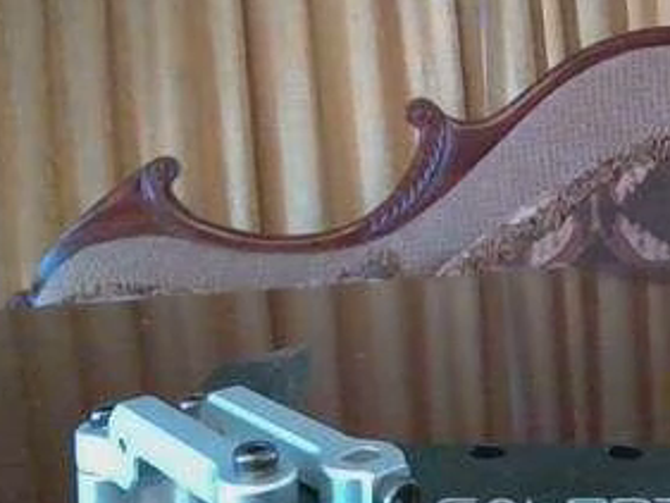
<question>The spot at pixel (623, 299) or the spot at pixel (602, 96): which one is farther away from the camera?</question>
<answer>The spot at pixel (602, 96)</answer>
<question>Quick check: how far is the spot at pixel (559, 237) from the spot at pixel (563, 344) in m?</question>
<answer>Around 1.14 metres</answer>
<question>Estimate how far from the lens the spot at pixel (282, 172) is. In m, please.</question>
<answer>Around 2.52 metres</answer>
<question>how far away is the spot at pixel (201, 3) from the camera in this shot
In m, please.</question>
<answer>Around 2.49 metres</answer>
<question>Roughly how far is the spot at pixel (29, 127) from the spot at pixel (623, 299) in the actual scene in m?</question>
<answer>Around 2.28 metres</answer>
